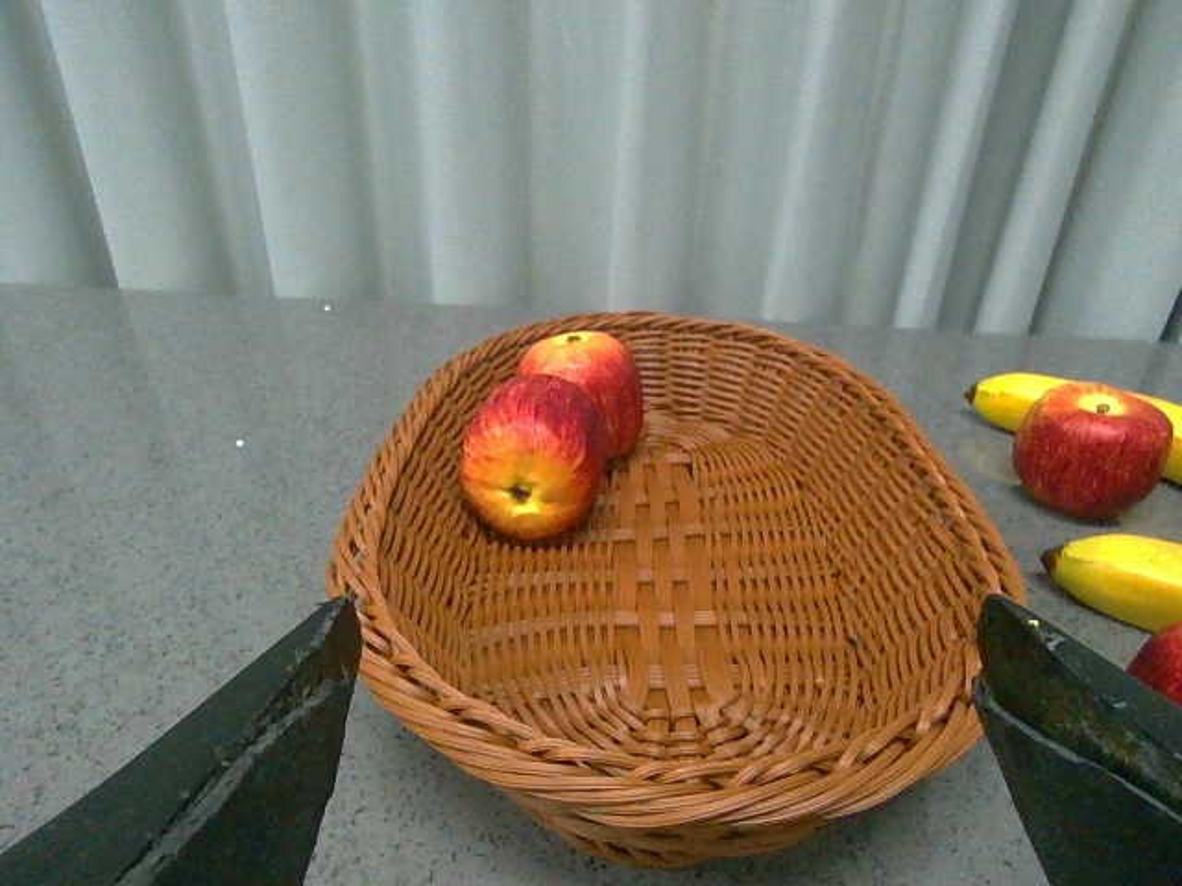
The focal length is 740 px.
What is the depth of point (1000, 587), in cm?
23.8
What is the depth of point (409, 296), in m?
0.71
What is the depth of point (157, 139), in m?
0.64
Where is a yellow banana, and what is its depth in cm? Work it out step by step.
Location: (1127, 576)
Edge pixels: (1111, 534), (1111, 617)
Size in the image = 617 - 534 = 83 px
Actual size ≈ 3.7 cm
Distance = focal length * actual size / size in the image = 740 * 3.7 / 83 = 33.0 cm
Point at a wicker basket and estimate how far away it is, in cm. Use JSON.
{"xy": [704, 674], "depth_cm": 27.3}
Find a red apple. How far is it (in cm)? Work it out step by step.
Location: (584, 359)
Edge pixels: (549, 338), (642, 425)
Size in the image = sqrt((642 - 549)^2 + (425 - 338)^2) = 127 px
Actual size ≈ 6.7 cm
Distance = focal length * actual size / size in the image = 740 * 6.7 / 127 = 39.0 cm
